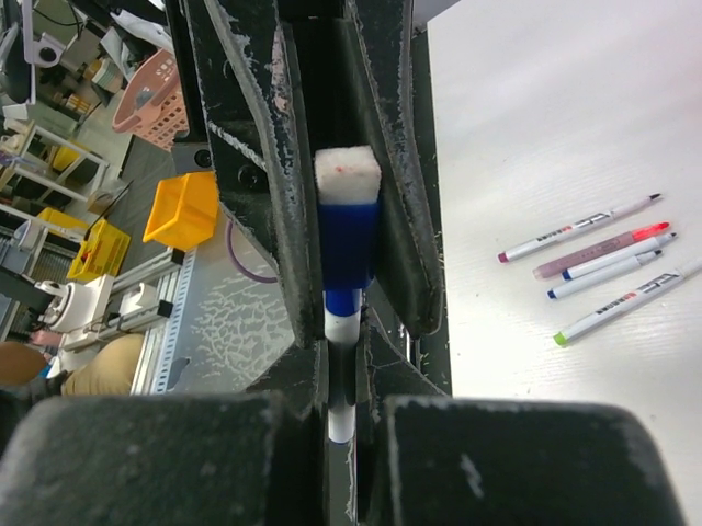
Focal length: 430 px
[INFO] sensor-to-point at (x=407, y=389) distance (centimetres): 8
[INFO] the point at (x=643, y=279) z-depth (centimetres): 33
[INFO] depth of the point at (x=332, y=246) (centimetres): 8
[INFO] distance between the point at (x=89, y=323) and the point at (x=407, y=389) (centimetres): 100
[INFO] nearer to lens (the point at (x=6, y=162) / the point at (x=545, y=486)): point at (x=545, y=486)
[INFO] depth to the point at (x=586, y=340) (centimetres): 34
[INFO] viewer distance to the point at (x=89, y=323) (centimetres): 90
